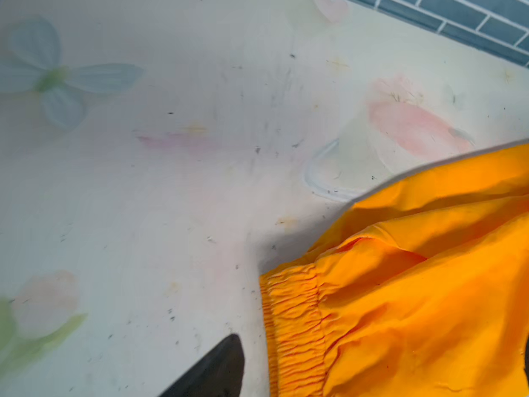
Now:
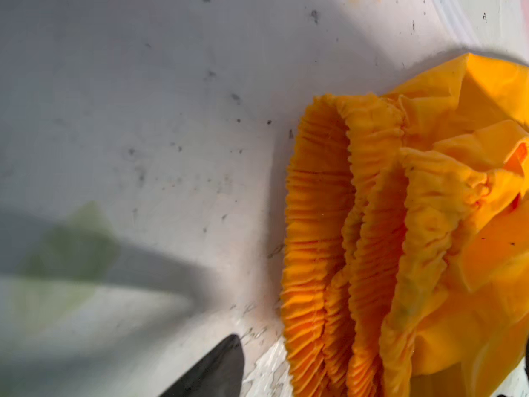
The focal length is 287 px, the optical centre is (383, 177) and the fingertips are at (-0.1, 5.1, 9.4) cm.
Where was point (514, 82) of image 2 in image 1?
[401, 191]
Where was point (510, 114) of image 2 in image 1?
[402, 209]
